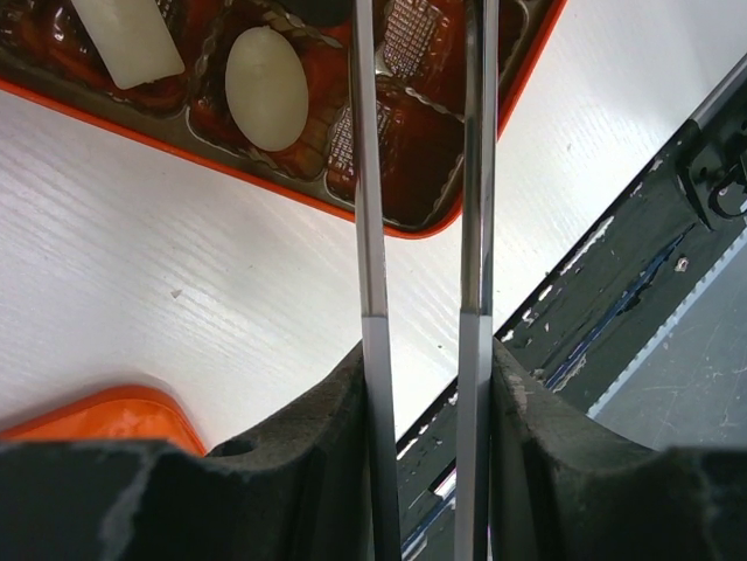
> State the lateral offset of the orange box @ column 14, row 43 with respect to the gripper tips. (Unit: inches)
3.9 in left.
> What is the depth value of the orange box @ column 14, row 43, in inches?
About 4.8 in.
